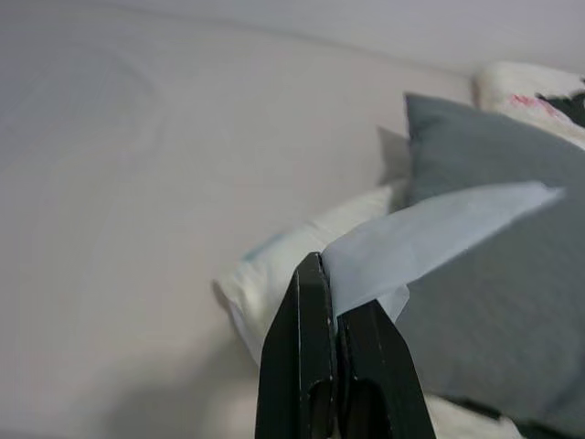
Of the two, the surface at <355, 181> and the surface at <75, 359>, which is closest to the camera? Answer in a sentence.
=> I'd say the surface at <75, 359>.
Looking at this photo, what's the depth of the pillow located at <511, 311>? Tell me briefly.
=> 259 millimeters or so.
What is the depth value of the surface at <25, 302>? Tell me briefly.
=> About 340 millimeters from the camera.
